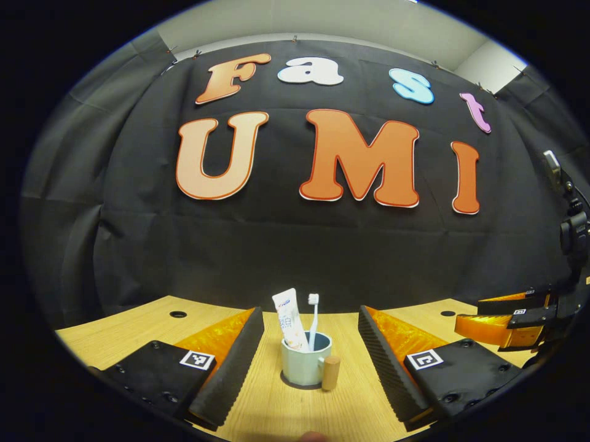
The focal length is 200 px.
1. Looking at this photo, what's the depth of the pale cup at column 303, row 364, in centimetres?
roughly 22.5 cm
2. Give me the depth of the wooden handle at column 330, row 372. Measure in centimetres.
roughly 18.8 cm
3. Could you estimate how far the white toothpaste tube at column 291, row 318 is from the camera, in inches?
roughly 11.5 in
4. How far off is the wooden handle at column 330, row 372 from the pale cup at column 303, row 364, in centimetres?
roughly 5.5 cm
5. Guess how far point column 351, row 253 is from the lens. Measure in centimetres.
roughly 53.8 cm
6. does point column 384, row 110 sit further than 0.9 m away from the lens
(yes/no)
no
